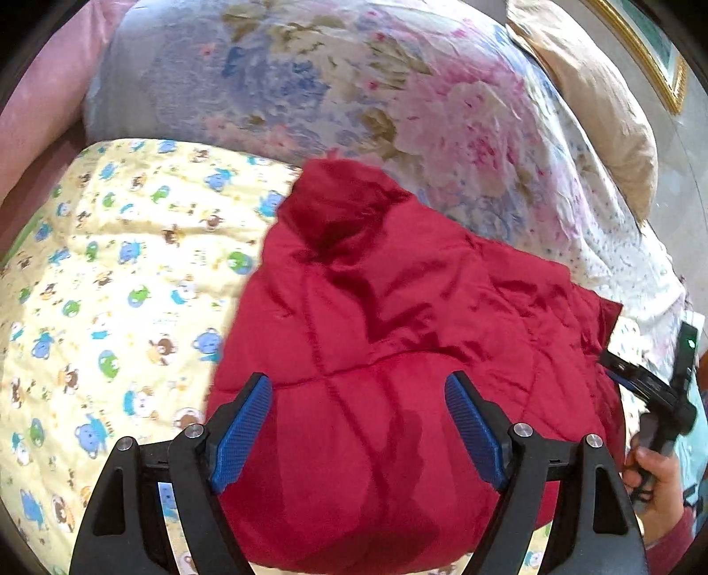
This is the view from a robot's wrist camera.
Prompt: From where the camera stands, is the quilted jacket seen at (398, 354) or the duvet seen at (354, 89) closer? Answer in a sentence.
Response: Comparing the quilted jacket seen at (398, 354) and the duvet seen at (354, 89), the smaller distance from the camera belongs to the quilted jacket.

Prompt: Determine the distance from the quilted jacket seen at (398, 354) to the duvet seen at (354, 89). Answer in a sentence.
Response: The real-world distance between the quilted jacket seen at (398, 354) and the duvet seen at (354, 89) is approximately 31.1 cm.

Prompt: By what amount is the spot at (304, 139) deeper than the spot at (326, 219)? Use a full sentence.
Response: The depth of the spot at (304, 139) minus the depth of the spot at (326, 219) comes out to 12.5 cm.

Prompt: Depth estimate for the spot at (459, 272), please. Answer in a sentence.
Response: Seen from the camera, the spot at (459, 272) lies at a depth of 21.9 cm.

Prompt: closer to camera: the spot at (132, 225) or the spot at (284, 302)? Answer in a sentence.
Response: Weighing the spot at (132, 225) against the spot at (284, 302) for camera distance, the nearer is the spot at (284, 302).

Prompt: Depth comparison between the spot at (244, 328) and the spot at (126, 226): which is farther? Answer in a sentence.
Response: In this photo, of the spot at (244, 328) and the spot at (126, 226), the more distant one is the spot at (126, 226).

